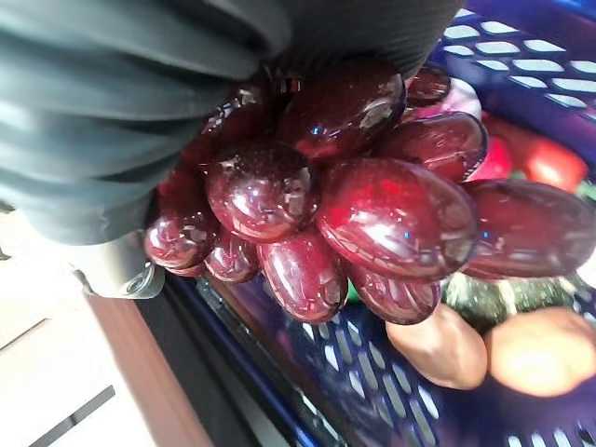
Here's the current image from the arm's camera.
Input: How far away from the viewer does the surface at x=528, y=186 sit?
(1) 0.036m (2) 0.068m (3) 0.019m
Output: (2)
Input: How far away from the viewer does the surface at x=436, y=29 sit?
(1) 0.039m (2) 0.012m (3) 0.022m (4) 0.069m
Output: (4)
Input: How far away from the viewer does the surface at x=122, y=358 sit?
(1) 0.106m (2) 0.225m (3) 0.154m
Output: (3)
